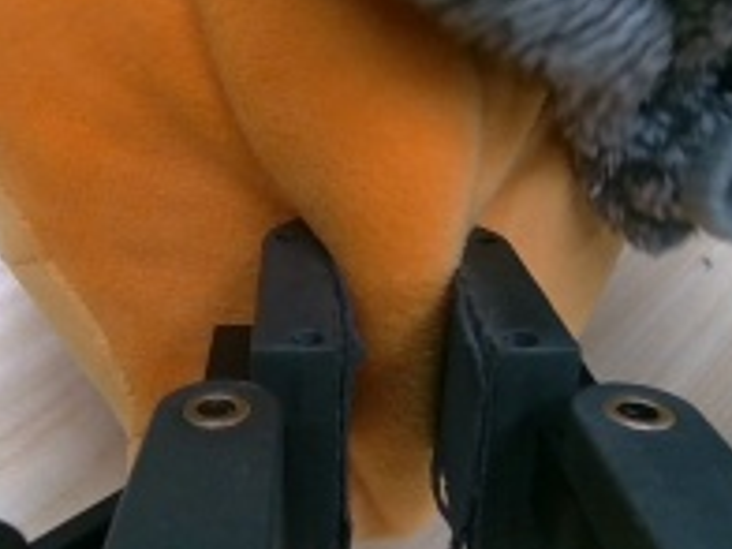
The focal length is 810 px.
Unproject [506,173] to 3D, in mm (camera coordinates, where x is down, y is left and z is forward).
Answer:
(-12, -16, 96)

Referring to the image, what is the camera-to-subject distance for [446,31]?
80 millimetres

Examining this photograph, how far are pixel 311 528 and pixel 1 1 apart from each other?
6.4cm

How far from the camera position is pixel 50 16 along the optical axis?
8.4 centimetres

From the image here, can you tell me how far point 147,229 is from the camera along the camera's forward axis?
0.095m

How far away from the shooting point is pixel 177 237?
0.096m

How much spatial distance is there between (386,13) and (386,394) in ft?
0.142

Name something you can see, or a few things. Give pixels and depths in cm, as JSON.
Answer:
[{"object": "orange cloth", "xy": [132, 80], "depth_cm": 8.6}]

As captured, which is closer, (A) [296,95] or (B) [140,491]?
(B) [140,491]

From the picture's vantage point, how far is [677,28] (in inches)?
3.53

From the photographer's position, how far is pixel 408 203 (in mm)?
86

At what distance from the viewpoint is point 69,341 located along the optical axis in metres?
0.126

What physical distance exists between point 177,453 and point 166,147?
3.9 cm

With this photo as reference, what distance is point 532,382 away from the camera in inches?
3.09

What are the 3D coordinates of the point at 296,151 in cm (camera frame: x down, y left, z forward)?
(-1.3, 0.7, 8.5)

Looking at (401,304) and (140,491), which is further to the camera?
(401,304)

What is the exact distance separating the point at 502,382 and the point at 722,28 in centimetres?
4.6

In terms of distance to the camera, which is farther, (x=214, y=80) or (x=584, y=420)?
(x=214, y=80)
